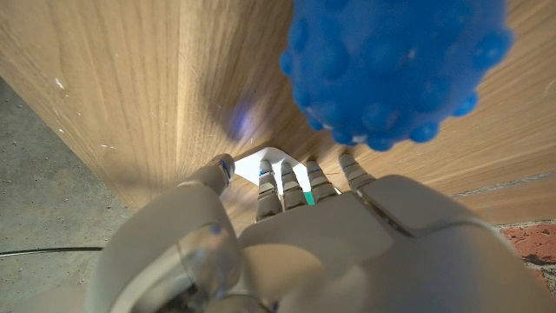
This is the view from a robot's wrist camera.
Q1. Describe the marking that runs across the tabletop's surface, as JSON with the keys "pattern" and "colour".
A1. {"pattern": "wood grain", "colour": "light brown"}

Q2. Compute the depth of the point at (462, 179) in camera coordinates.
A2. The range from the camera to the point at (462, 179) is 22.7 centimeters.

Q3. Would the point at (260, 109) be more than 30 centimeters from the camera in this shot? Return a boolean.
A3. False

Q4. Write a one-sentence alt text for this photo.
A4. A robotic hand reaches over a wooden surface towards a white object, with a bumpy blue ball nearby.

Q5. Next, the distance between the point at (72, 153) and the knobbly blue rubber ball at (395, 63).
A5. distance from the point at (72, 153) to the knobbly blue rubber ball at (395, 63) is roughly 101.0 centimeters

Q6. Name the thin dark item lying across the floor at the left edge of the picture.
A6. A black cable

